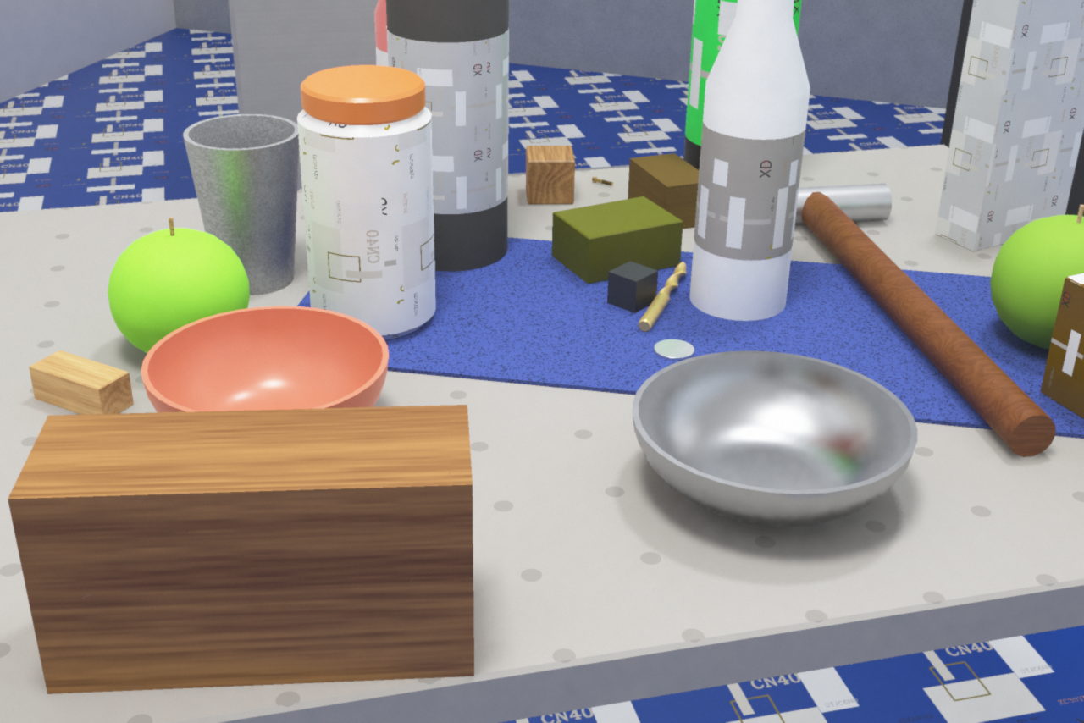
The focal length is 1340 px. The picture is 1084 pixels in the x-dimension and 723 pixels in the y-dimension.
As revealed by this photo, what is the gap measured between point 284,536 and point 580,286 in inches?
15.65

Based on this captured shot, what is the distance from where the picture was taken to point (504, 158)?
86.3cm

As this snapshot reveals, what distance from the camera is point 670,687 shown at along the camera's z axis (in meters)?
0.560

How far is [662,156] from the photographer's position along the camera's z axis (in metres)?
0.987

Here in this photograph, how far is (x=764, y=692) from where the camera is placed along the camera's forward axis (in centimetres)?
165.0

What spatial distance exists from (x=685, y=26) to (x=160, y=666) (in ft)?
11.929

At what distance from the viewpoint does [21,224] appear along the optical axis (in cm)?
93.7

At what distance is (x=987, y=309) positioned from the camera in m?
0.835

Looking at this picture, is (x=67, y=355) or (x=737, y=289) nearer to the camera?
(x=67, y=355)

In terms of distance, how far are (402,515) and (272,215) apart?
37.3 centimetres

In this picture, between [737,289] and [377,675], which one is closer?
[377,675]

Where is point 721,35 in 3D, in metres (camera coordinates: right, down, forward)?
(0.127, -0.230, 0.943)

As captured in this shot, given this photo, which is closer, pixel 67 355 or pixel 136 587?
pixel 136 587

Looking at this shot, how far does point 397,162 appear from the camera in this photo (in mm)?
733

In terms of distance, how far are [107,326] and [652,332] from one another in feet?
1.068

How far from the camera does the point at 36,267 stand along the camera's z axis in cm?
87.3

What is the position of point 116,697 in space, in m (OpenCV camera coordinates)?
(-0.165, 0.130, 0.518)

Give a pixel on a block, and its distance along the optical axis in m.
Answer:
(666, 184), 0.933 m
